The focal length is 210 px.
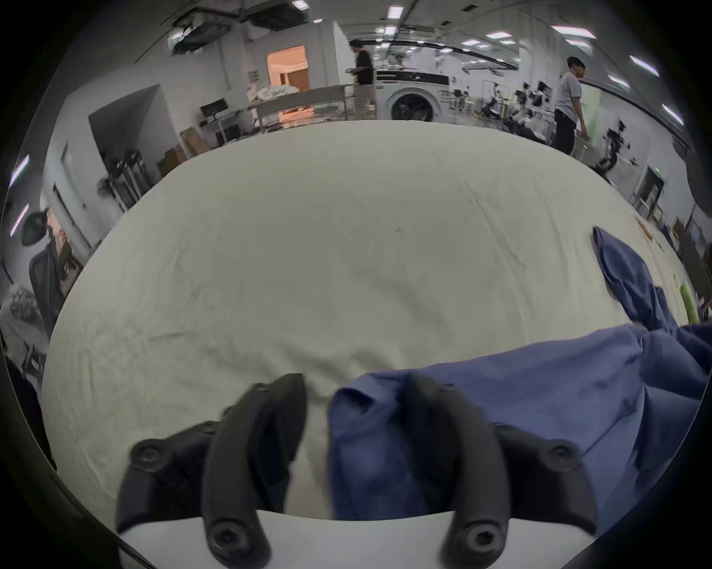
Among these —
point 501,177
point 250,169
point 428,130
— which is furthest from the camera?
point 428,130

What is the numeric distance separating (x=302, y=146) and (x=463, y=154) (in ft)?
1.088

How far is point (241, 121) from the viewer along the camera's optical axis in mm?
4055

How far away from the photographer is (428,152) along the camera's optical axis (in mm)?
314

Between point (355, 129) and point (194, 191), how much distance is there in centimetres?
42.6

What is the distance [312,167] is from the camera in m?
0.291

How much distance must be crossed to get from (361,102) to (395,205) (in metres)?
6.549

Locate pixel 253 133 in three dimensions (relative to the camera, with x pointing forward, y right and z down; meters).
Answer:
(4.178, -2.721, -4.028)

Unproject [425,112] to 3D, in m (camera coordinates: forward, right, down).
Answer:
(1.305, 0.579, -1.446)

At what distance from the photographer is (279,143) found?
1.479 ft

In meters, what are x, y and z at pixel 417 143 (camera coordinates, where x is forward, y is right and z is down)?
(0.353, 0.122, -0.287)

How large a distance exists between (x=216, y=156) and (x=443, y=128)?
2.391 ft

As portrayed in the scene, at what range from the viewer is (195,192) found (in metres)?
0.317

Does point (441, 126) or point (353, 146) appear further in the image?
point (441, 126)

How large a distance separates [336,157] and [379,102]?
1530 millimetres

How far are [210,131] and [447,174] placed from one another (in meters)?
6.338

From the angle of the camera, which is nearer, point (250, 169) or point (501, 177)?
point (501, 177)

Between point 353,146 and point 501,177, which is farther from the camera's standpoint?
point 353,146

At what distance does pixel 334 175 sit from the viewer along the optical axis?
263 millimetres

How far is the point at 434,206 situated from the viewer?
205mm

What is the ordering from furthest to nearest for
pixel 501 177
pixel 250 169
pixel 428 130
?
pixel 428 130 → pixel 250 169 → pixel 501 177

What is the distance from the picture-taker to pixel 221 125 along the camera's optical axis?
3.472m

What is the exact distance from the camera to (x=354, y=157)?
0.306 meters
